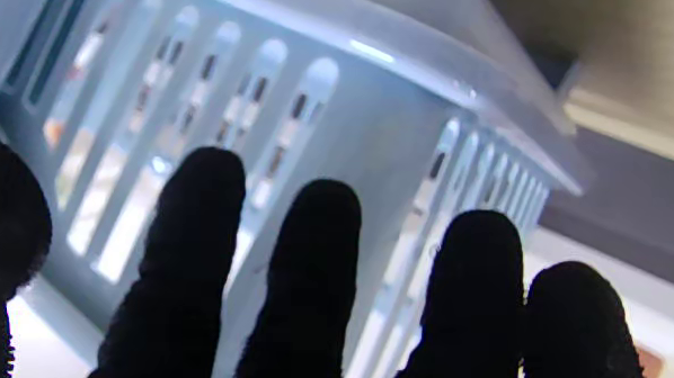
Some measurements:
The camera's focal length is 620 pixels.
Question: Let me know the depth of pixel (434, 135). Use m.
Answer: Somewhere near 0.198 m.

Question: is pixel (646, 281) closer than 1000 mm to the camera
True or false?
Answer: true

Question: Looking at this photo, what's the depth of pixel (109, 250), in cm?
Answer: It's roughly 21.4 cm from the lens.

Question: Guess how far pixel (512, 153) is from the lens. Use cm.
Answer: It's roughly 27.4 cm from the lens.

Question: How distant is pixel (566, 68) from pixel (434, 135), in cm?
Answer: That's roughly 19.3 cm.

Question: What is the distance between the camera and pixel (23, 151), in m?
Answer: The camera is 0.237 m from pixel (23, 151).

